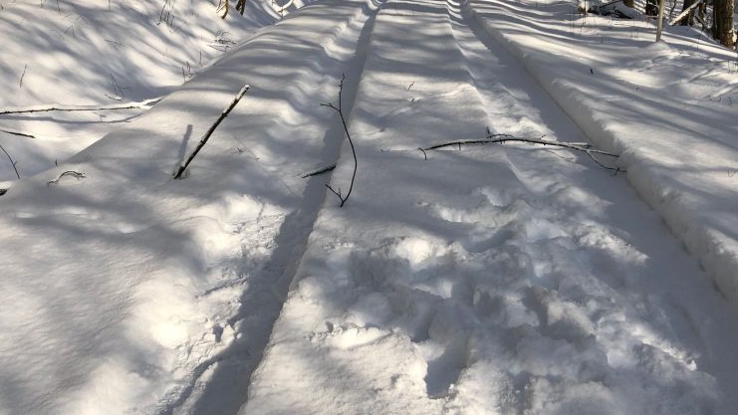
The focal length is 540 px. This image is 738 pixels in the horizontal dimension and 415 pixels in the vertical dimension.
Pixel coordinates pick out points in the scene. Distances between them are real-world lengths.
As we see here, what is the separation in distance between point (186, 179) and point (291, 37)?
4.20 meters

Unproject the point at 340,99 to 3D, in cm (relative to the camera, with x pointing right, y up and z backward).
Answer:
(-22, 84, -419)

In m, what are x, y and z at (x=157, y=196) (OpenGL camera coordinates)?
(-1.06, 0.06, -2.70)

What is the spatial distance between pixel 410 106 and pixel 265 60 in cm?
210

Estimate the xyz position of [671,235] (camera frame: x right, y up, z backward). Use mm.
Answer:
(1357, -124, -2474)

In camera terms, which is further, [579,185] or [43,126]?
[43,126]

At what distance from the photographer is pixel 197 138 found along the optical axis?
339cm

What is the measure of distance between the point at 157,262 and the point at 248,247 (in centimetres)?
39

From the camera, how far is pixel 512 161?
3079mm

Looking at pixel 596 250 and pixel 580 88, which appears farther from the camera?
pixel 580 88

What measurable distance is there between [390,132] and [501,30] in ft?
14.1

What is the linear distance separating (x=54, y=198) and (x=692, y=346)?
2797 mm

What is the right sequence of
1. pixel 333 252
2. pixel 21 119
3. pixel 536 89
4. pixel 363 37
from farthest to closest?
pixel 363 37, pixel 536 89, pixel 21 119, pixel 333 252

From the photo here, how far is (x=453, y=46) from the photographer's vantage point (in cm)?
590

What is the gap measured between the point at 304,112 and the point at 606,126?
207cm

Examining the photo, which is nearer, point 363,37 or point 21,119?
point 21,119

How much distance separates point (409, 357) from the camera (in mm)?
1701

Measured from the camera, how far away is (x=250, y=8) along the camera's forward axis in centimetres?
976

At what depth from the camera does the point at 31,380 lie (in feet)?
5.21

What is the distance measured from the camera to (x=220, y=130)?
3.53 metres

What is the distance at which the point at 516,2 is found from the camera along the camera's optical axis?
1088 cm

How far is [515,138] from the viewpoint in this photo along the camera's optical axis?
307 centimetres

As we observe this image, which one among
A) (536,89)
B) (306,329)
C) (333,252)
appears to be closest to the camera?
(306,329)
